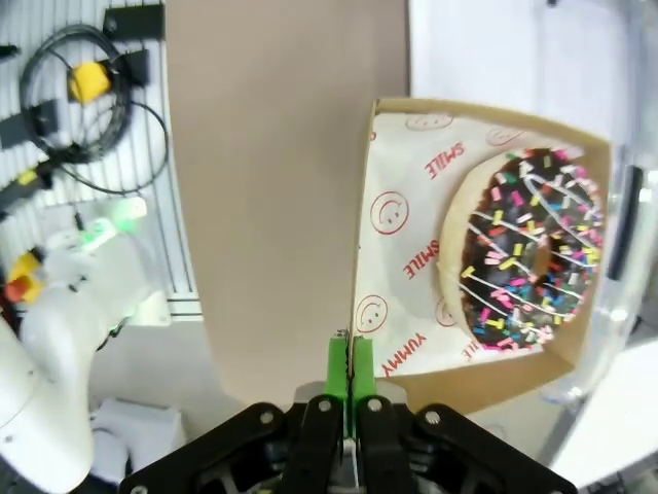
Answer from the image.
Prompt: I need to know which of pixel <211, 288> and pixel <264, 451> is farther from the camera.
Response: Pixel <211, 288>.

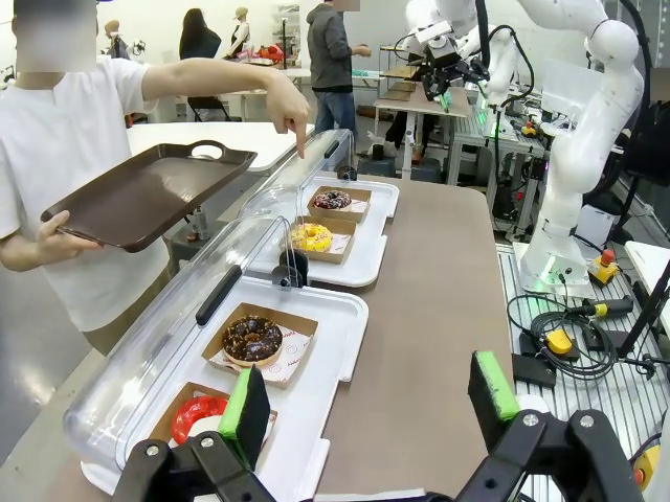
Prompt: I need to know which of pixel <557, 56> and pixel <423, 481> is farther from the camera.
Response: Pixel <557, 56>.

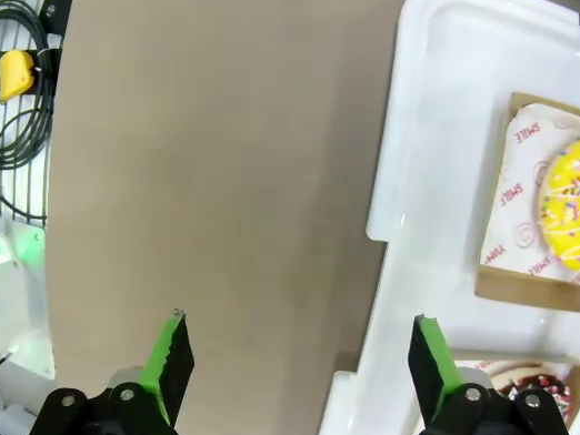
Prompt: I need to know which of pixel <401, 32> and pixel <362, 401> is farther from the camera.
Response: Pixel <362, 401>.

